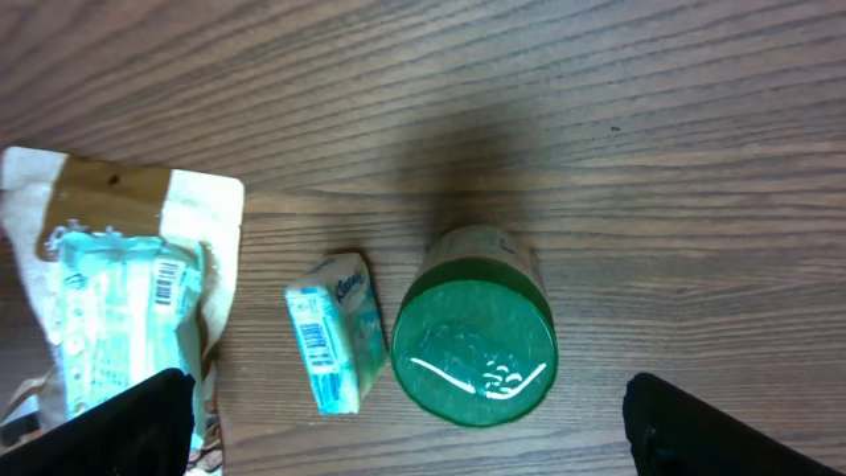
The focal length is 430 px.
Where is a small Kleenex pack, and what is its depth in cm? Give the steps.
Pixel: (333, 310)
Endpoints: (320, 263), (359, 404)
Span in pixels = √((359 − 320)² + (404 − 263)²) = 146 px
Physical span ≈ 7.7 cm
Distance = focal length × physical span / span in pixels = 430 × 7.7 / 146 = 22.7 cm
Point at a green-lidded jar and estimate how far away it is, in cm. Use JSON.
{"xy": [473, 348], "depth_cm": 16.5}
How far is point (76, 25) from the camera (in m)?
0.245
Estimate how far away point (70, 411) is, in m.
0.248
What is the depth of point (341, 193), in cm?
24.5
